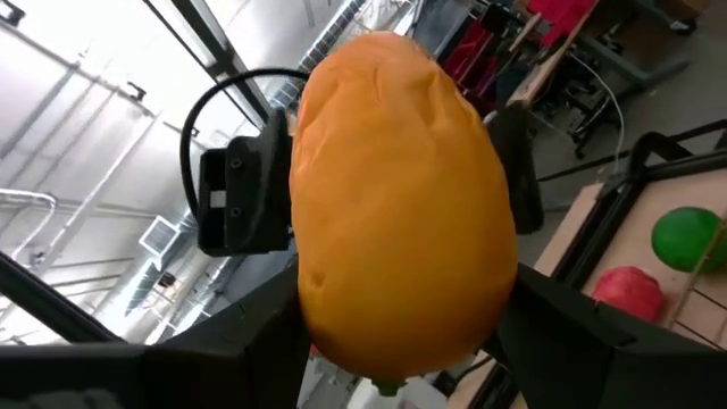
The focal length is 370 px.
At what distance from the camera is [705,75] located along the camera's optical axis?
7.275ft

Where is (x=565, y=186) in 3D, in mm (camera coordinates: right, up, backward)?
(1637, 163, -2986)

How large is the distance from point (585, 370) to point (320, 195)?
0.191ft

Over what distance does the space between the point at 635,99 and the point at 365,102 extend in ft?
11.728

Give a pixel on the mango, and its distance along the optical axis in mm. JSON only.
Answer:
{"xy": [400, 205], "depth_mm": 73}

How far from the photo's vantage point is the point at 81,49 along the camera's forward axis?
2158 millimetres

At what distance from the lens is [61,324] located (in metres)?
0.553

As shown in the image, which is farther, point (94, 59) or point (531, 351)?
point (94, 59)

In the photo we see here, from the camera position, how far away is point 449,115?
0.079 meters

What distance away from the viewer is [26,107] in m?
2.109

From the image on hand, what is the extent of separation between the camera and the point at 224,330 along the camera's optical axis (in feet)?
0.205

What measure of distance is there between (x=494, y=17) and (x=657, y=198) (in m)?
4.574

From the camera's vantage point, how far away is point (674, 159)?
61.2 centimetres

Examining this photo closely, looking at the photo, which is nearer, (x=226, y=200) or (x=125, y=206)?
(x=226, y=200)

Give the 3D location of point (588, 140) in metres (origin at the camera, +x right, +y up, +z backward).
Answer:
(1.920, 0.570, -3.123)

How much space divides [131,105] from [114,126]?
20.5 cm

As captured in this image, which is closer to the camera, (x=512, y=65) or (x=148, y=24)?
(x=148, y=24)

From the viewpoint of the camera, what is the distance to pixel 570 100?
10.157 feet
